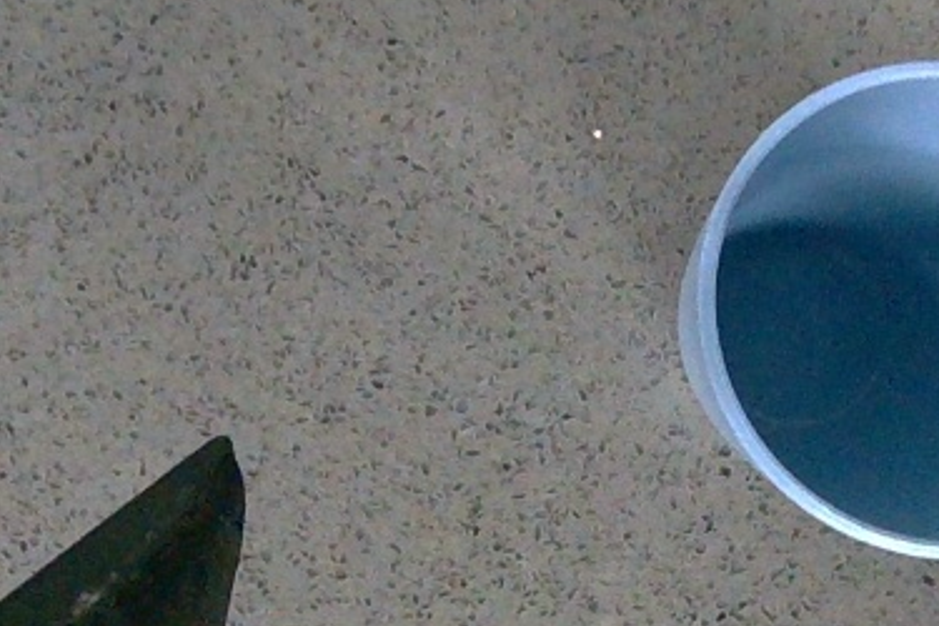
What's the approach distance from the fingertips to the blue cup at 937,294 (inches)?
5
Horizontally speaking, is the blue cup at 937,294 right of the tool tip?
Yes.
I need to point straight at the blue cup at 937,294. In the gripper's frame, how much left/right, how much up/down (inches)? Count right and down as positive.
[3, 2]
